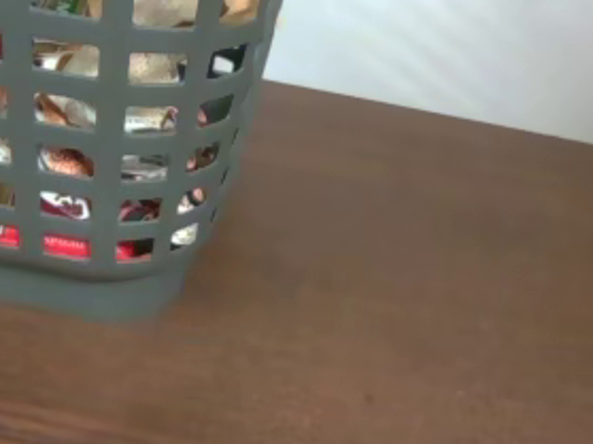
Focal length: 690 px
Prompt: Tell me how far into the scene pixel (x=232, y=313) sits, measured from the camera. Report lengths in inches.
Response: The depth is 14.4 inches.

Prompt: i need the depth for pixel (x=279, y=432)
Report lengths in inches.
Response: That's 12.3 inches.

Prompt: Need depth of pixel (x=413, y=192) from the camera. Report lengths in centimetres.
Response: It's roughly 50.2 centimetres from the lens.

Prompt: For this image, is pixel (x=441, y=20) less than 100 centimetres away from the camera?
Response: Yes.

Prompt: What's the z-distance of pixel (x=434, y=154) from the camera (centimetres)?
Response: It's about 56.1 centimetres away.

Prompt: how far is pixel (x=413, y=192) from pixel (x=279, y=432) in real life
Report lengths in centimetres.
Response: I get 24.0 centimetres.

